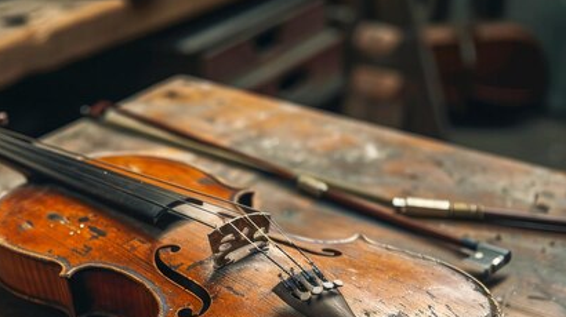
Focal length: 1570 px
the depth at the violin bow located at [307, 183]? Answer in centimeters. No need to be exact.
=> around 120 centimeters
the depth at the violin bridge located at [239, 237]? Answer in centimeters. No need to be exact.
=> around 99 centimeters
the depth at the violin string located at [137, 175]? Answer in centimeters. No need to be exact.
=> around 110 centimeters
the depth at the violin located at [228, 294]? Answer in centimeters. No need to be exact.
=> around 96 centimeters
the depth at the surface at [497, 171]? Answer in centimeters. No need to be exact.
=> around 124 centimeters
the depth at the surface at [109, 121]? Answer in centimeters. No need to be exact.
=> around 136 centimeters
